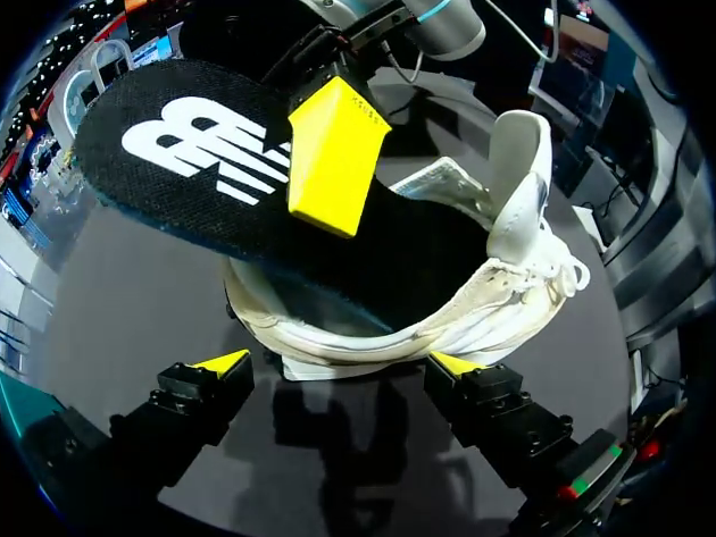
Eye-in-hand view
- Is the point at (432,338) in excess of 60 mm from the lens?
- yep
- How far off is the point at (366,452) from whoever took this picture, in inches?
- About 5.5 in from the camera.
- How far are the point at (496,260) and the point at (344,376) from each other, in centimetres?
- Roughly 13.2 cm.
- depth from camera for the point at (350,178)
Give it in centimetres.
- Close to 6.0 cm.
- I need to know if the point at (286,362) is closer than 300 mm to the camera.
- yep
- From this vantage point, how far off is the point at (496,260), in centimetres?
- Roughly 8.2 cm.
